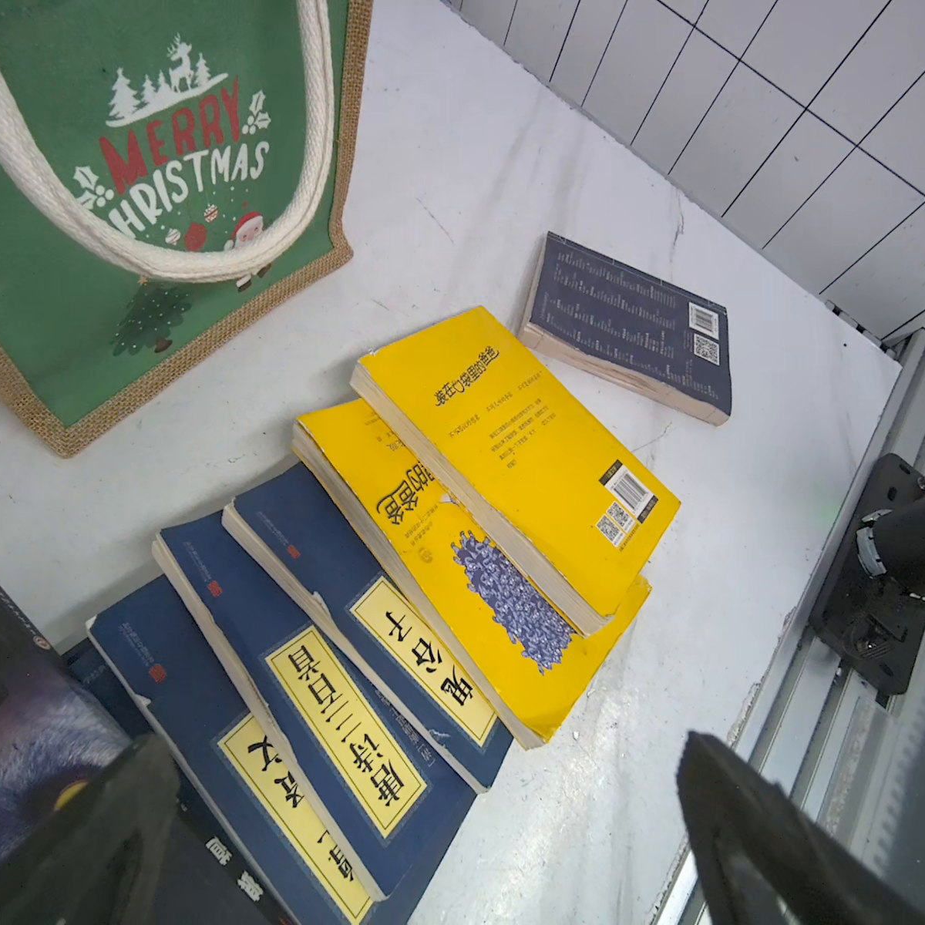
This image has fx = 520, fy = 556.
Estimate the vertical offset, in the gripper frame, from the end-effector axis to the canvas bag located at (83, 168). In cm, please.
up by 9.3
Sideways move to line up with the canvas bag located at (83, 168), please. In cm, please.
left by 13.4
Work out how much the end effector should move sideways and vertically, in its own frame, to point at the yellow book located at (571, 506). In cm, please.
right by 9.8 and down by 8.1
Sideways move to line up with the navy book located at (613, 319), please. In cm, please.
right by 16.7
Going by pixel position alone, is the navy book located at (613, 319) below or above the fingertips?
above
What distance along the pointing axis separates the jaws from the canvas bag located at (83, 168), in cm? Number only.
17.6
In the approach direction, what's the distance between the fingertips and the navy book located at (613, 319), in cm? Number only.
38.3
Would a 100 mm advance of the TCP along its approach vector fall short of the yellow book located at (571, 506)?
yes
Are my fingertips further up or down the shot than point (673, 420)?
down
